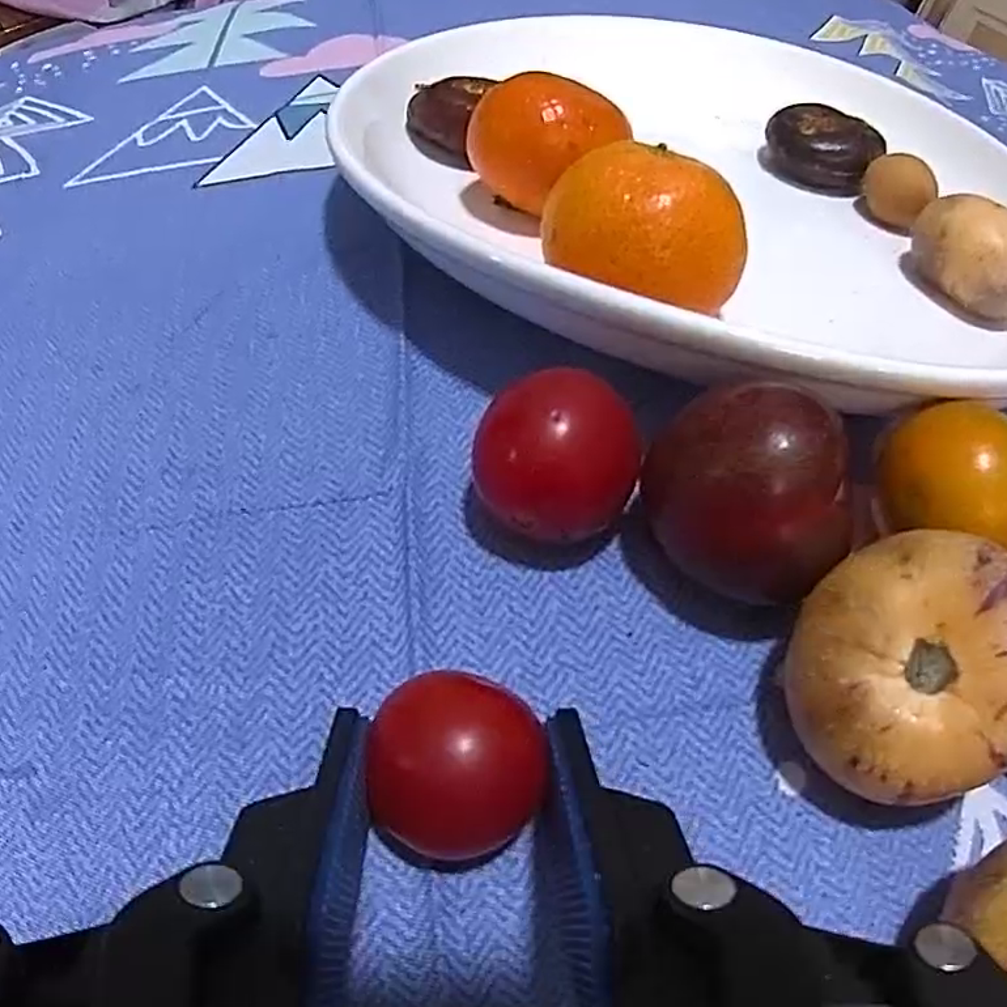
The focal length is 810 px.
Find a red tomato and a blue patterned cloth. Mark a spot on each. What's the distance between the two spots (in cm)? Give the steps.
Red tomato: pixel (454, 764), depth ≈ 10.6 cm
Blue patterned cloth: pixel (9, 593), depth ≈ 14.7 cm
Difference across the image ≈ 9.3 cm
Depth difference = 14.7 − 10.6 = 4.1 cm
Total distance = √(difference across the image² + depth difference²) = √(9.3² + 4.1²) = 10.2 cm
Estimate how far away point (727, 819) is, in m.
0.120
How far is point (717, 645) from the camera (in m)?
0.140
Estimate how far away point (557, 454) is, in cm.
13.6
